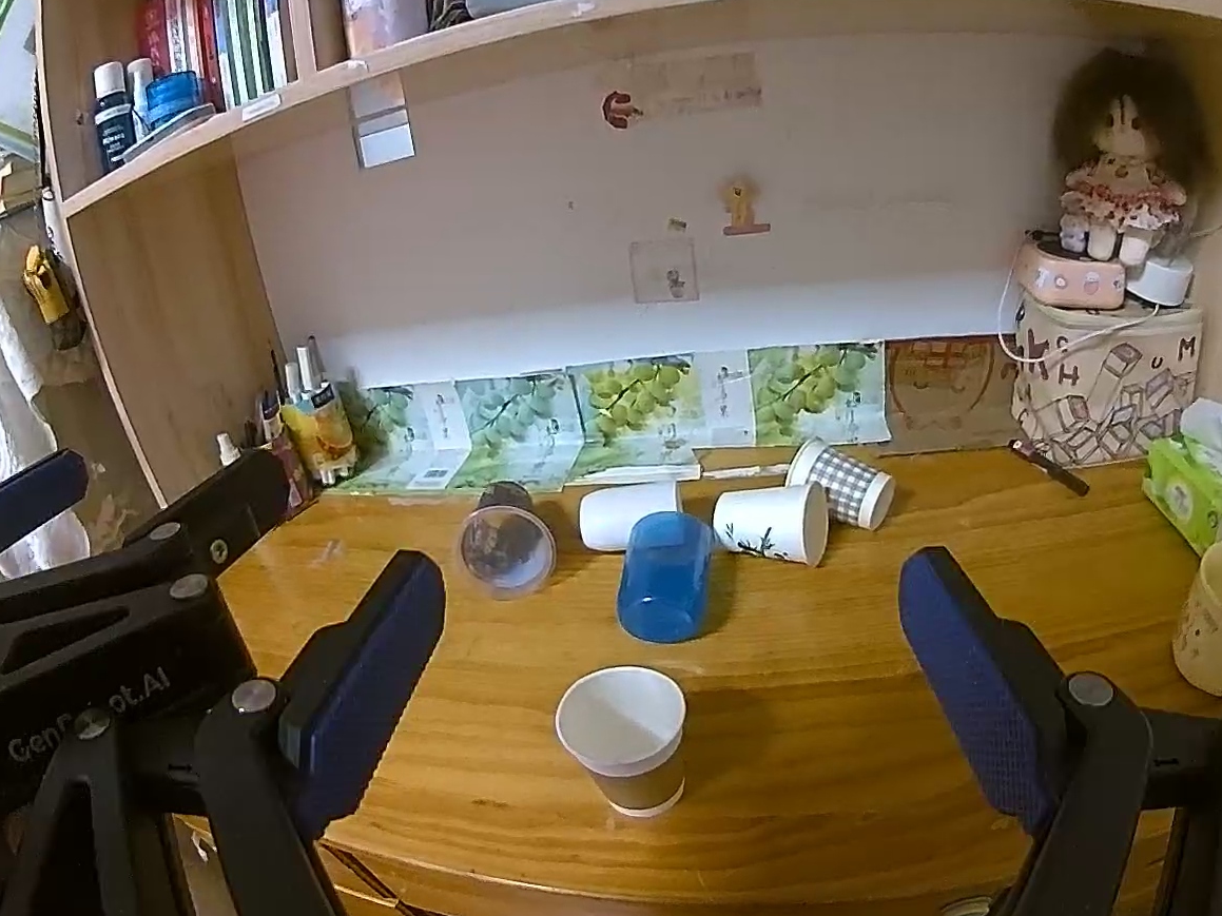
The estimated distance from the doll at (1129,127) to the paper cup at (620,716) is 65 centimetres.
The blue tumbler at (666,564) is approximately 6 centimetres in width.
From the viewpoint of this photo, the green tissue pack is 41 centimetres away.
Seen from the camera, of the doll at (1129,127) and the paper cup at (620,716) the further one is the doll.
